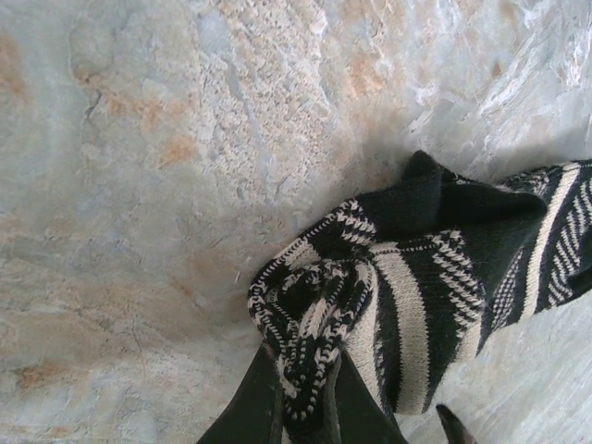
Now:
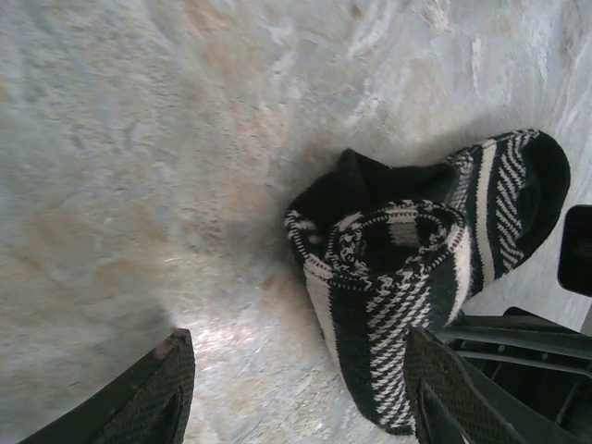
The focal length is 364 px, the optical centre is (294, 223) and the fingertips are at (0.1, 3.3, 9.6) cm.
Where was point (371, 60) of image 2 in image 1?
[497, 117]
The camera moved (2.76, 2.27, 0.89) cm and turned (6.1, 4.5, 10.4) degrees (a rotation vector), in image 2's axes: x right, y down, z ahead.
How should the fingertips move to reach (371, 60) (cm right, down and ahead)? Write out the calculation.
Same point in image 1: (497, 117)
Lens distortion: small
Without the rotation = (497, 117) rotated by (-6.1, -4.5, -10.4) degrees = (439, 131)
Shift in y = 131 − 60 = 71 px
Pixels from centre = 131 − 223 = -92 px
Depth = (focal length × move down − pixels from centre × move ahead) / shift = (364 × 2.27 − (-92) × 0.89) / 71 = (826.28 − (-81.88)) / 71 = 908.16 / 71 = 12.8 cm
Right of the camera = (x − centre x) × depth / focal length = (371 − 294) × 12.8 / 364 = 2.7 cm
Down from the camera = (y − centre y) × depth / focal length = (60 − 223) × 12.8 / 364 = -5.7 cm
From the fingertips = (right, down, depth) − fingertips = (2.7, -5.7, 12.8) − (0.1, 3.3, 9.6) = (2.6, -9.0, 3.2) cm
Between the fingers? no
